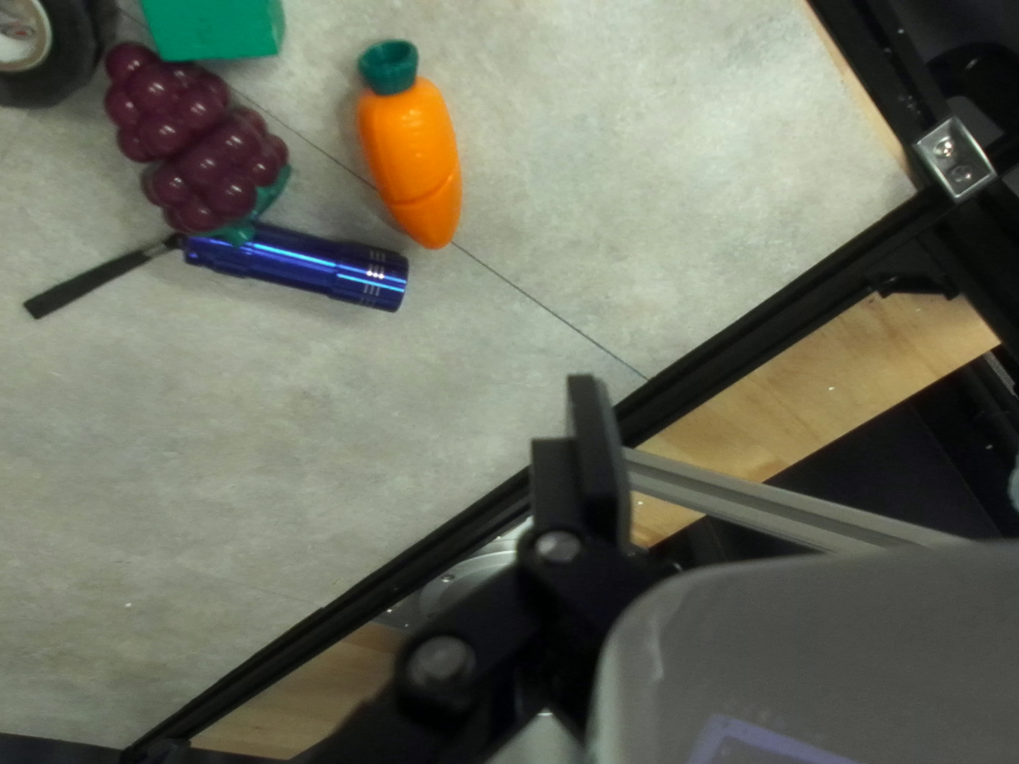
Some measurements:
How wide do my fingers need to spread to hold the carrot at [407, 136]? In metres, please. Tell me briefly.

Roughly 0.033 m.

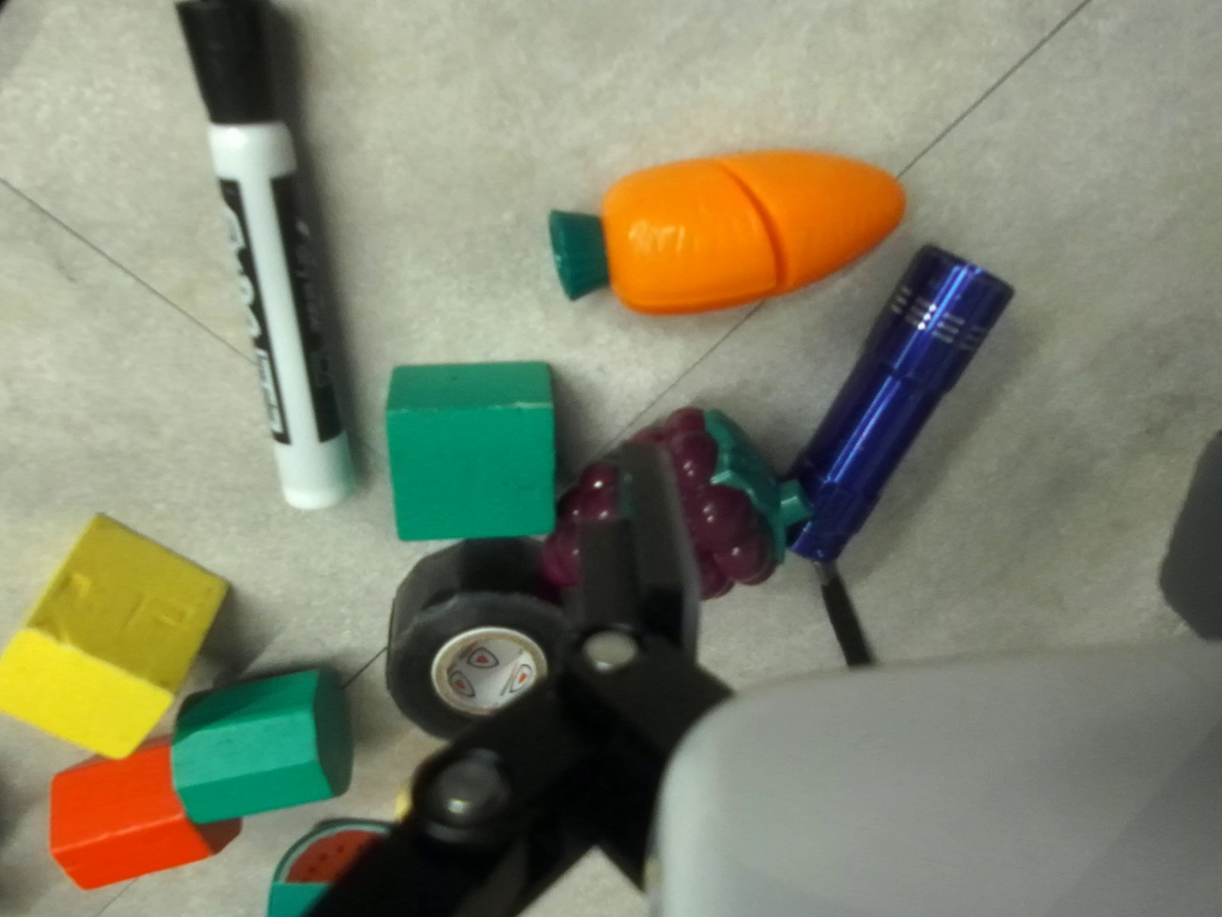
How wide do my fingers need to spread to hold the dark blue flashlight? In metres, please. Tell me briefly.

Roughly 0.022 m.

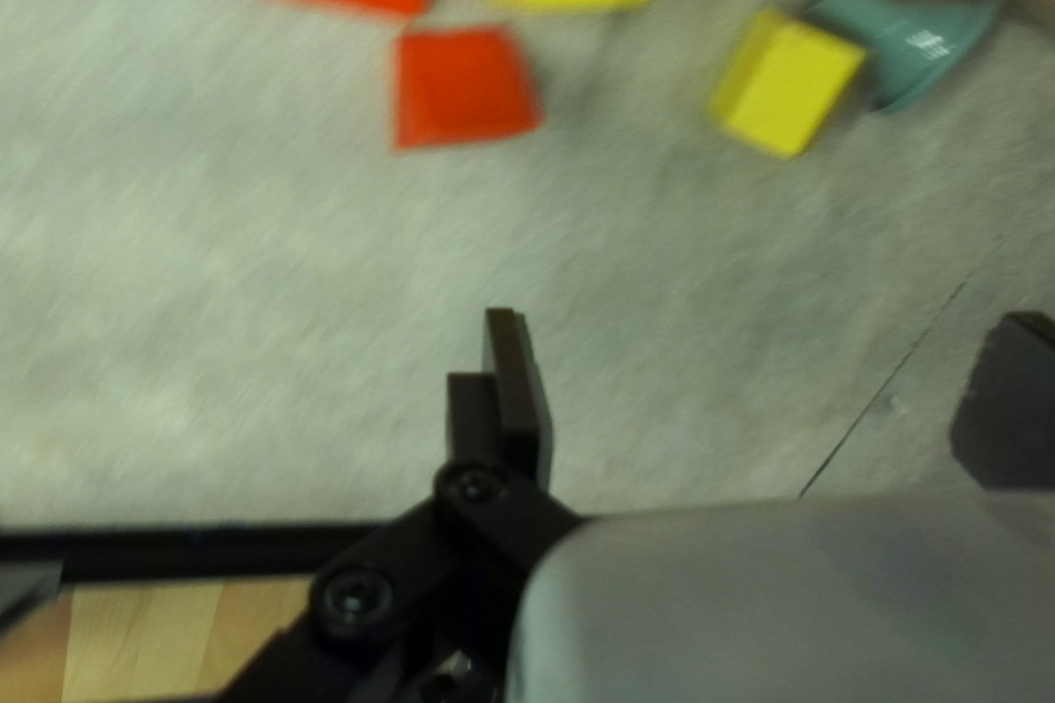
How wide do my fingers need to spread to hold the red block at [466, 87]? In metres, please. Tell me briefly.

Roughly 0.043 m.

